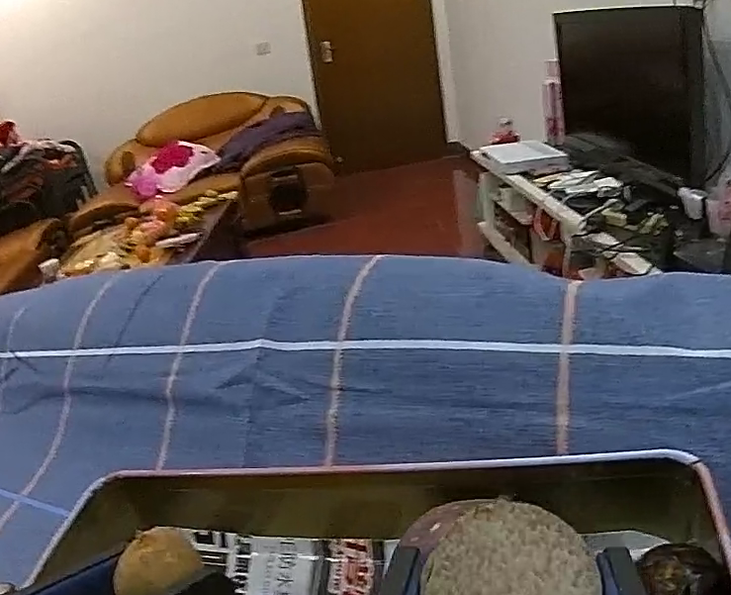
- Checking: how far is the spot at pixel (277, 548) from my camera right now? (Unit: m) Number only.
= 0.20
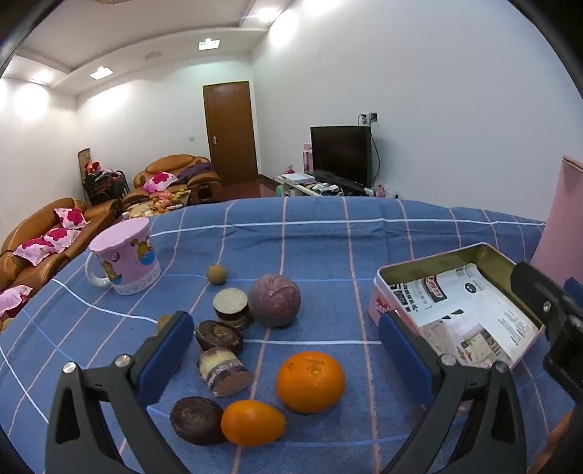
- Checking: how far is the spot at pixel (237, 249) from my camera right now? (Unit: m) Number only.
= 0.31
